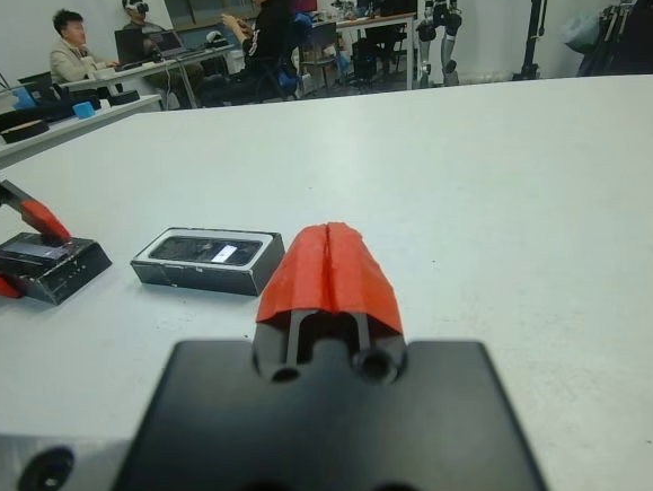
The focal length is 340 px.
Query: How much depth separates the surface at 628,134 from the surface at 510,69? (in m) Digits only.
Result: 2.351
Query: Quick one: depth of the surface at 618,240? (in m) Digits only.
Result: 0.217
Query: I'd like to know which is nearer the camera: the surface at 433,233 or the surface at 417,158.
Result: surface at 433,233
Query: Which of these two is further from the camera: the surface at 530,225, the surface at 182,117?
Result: surface at 182,117
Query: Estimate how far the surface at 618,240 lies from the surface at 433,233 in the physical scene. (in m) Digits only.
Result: 0.115
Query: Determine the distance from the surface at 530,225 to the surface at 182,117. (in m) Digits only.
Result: 0.693
